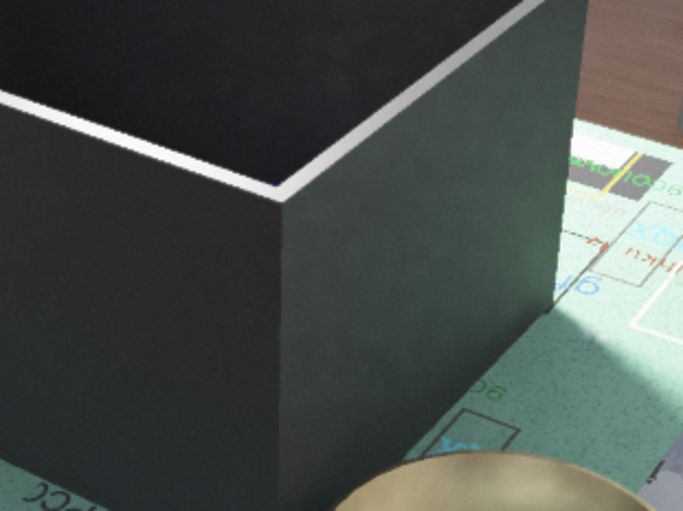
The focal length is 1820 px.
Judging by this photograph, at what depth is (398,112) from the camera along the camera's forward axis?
2.730 feet

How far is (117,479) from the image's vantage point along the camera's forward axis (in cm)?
91.1

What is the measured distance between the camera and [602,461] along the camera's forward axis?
0.973 m

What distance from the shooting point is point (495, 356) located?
1041mm

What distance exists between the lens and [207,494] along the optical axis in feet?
2.880
